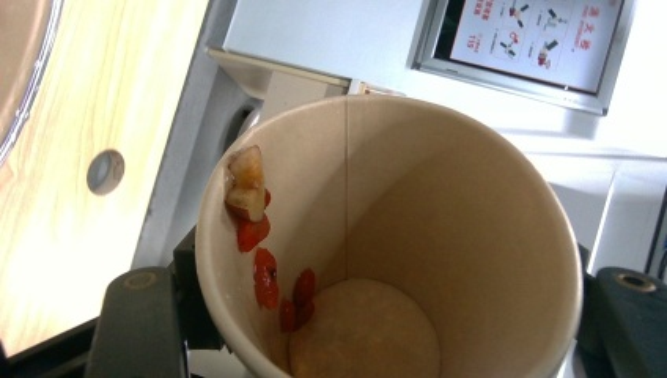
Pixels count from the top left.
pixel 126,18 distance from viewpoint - 32.2 cm.
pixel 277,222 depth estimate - 10.9 cm.
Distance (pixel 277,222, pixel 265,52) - 155.5 cm.
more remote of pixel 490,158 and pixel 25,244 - Pixel 25,244.
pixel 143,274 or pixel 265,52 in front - Pixel 143,274.
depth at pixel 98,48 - 30.1 cm.
